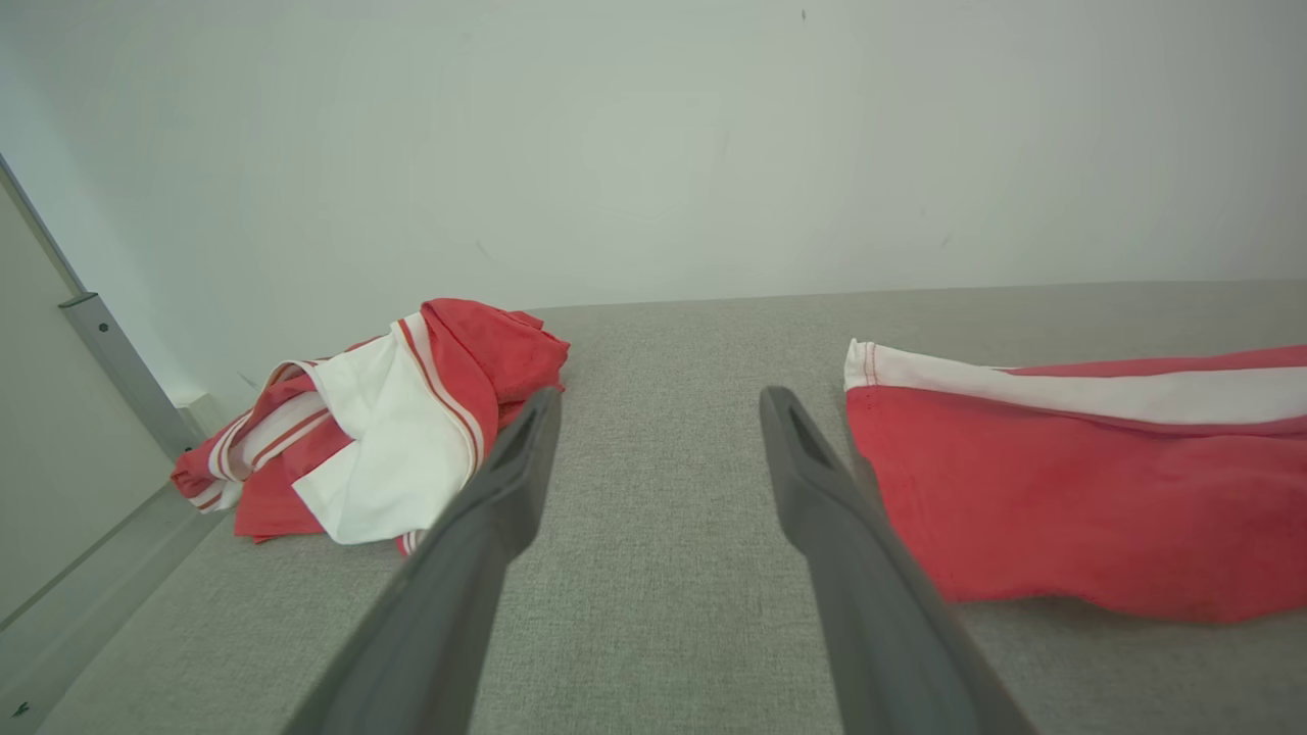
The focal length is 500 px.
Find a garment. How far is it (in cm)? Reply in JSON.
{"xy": [355, 447], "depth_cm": 26.1}
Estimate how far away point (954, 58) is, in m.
0.513
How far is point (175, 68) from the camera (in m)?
0.578
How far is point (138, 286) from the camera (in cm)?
72.9
